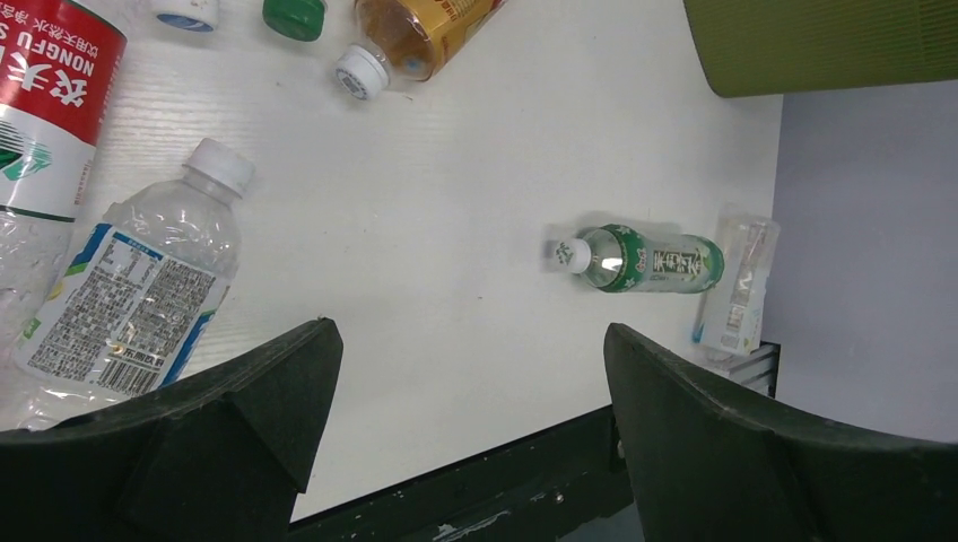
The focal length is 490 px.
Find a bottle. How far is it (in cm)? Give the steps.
Position in the image: (627, 260)
Edges: (637, 291), (638, 232)
Apparent size = √((638 - 637)² + (291 - 232)²) = 59 px
True size ≈ 5.5 cm
Depth = focal length × true size / apparent size = 490 × 5.5 / 59 = 45.7 cm
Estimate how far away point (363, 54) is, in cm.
29.1
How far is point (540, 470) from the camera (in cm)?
49.6
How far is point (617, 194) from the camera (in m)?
0.51
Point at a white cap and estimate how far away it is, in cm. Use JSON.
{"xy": [214, 160], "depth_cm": 25.0}
